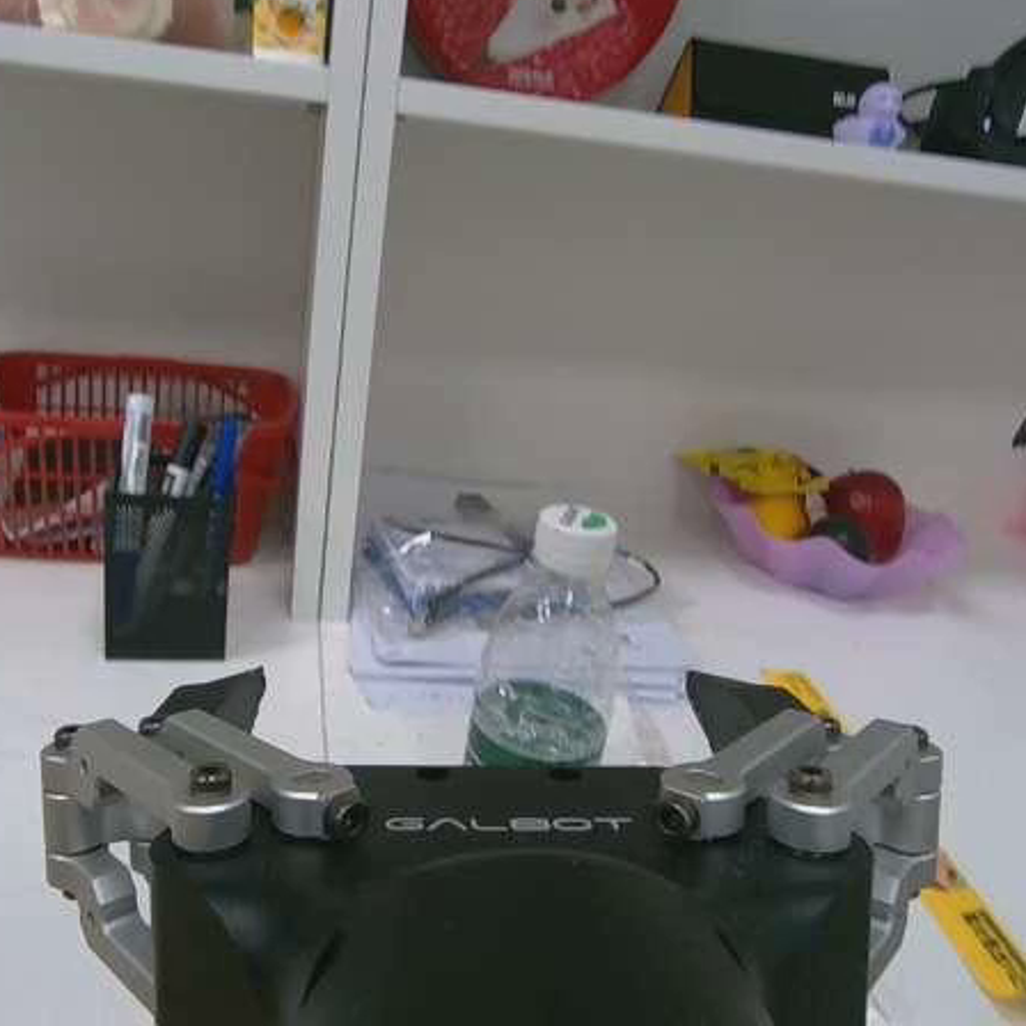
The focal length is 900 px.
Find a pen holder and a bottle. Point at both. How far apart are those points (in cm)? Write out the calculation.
Pen holder: pixel (166, 546), depth ≈ 52.1 cm
Bottle: pixel (548, 672), depth ≈ 35.6 cm
Offset in the image plane ≈ 20.5 cm
Depth offset = 52.1 − 35.6 = 16.5 cm
Total distance = √(offset in the image plane² + depth offset²) = √(20.5² + 16.5²) = 26.3 cm
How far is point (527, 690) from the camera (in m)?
0.360
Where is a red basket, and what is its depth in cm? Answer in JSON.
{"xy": [28, 420], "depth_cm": 58.5}
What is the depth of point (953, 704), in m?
0.614
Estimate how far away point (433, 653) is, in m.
0.571
